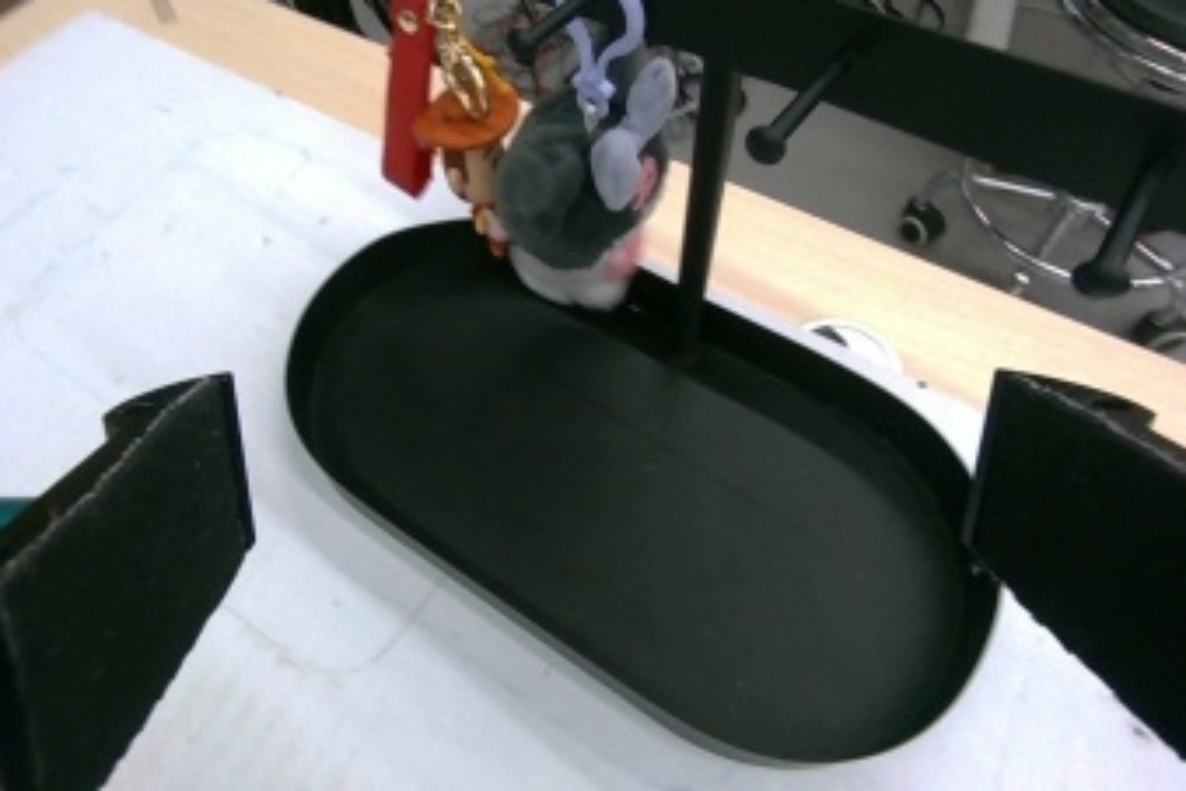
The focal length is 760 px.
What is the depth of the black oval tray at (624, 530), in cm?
29.9
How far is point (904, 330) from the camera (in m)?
0.370
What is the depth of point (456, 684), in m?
0.281
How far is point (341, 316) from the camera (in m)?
0.365
